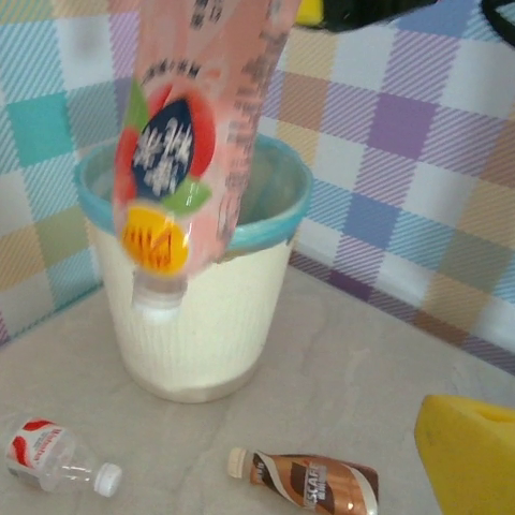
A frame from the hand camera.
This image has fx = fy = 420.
If your gaze crosses the photo side to side and lands on the brown bottle near (310,479) earlier than the pink bottle near (188,141), which edge is it heading toward, right or left? -> left
If the brown bottle near (310,479) and the pink bottle near (188,141) swapped places, would the brown bottle near (310,479) end up farther right in the picture? -> no
If the image is revealed gradually from the bottom up, which of the brown bottle near (310,479) or the pink bottle near (188,141) appears last? -> the pink bottle
With view-space z negative in front of the camera, would the pink bottle near (188,141) or the brown bottle near (310,479) have a z of smaller magnitude? Answer the pink bottle near (188,141) or the brown bottle near (310,479). -> the pink bottle
